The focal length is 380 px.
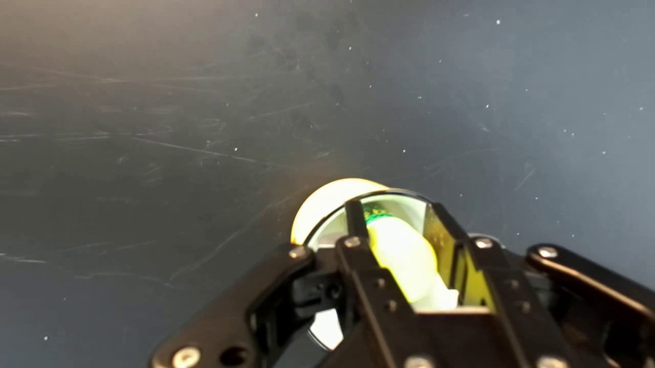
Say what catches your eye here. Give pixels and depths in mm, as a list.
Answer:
- glue stick (401, 250): 145 mm

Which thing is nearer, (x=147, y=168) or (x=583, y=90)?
(x=147, y=168)

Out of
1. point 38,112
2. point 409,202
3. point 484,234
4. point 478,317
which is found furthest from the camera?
point 484,234

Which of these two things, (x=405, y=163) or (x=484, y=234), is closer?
(x=405, y=163)

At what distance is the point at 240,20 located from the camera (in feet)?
0.798

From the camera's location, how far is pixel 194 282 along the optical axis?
0.874 feet

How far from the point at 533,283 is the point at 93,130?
0.836 ft

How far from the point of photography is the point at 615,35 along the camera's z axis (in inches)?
11.33

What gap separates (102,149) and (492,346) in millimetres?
249

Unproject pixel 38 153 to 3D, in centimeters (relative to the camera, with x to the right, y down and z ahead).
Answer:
(-18.3, -2.1, 23.7)

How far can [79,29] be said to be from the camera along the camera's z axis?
229 millimetres

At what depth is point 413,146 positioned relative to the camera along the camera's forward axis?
10.86 inches

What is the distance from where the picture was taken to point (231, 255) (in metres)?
0.267

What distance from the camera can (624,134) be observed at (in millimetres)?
302

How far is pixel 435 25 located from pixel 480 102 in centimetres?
6.5

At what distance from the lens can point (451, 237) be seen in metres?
0.137

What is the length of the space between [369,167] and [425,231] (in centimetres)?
11.1

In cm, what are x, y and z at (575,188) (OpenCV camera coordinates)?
(19.9, 0.2, 30.3)
